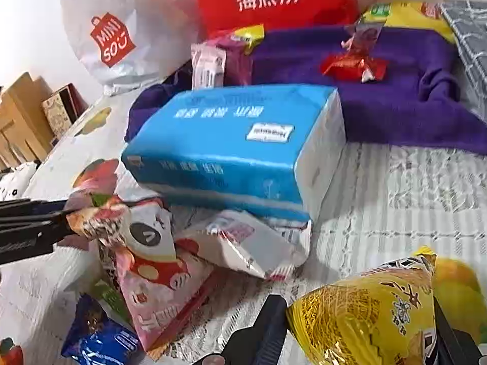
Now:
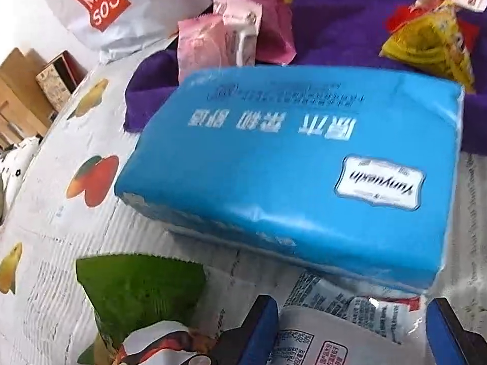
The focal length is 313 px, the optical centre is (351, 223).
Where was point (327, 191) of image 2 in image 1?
[241, 138]
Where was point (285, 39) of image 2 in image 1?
[243, 79]
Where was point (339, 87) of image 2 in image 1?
[260, 93]
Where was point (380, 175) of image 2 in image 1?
[270, 129]
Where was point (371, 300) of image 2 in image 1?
[277, 227]
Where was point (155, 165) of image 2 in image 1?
[150, 139]
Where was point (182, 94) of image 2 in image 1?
[171, 104]
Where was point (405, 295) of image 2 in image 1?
[299, 224]
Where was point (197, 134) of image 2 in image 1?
[177, 122]
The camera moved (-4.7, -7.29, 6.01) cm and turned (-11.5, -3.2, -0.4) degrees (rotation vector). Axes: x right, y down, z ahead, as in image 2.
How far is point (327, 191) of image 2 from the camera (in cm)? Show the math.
Match in image 1: (241, 138)
Lens distortion: too large to triangulate
Depth ≈ 10.1 cm
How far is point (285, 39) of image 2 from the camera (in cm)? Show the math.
Match in image 1: (243, 79)
Lens distortion: too large to triangulate
Depth ≈ 21.4 cm
